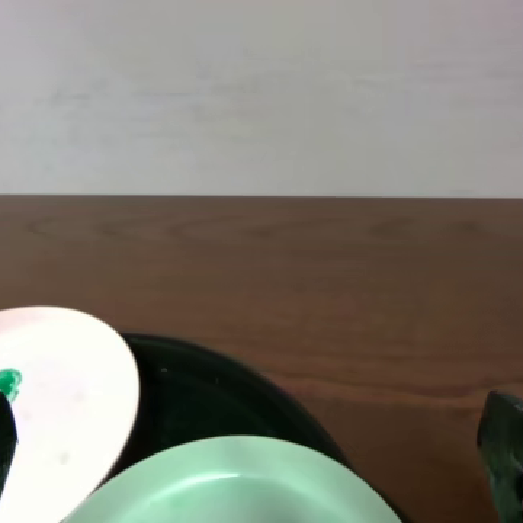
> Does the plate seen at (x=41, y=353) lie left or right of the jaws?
left
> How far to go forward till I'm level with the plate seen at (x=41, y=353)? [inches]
8.4
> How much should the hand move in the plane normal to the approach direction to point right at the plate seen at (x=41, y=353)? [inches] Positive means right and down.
[-5.8, 5.3]
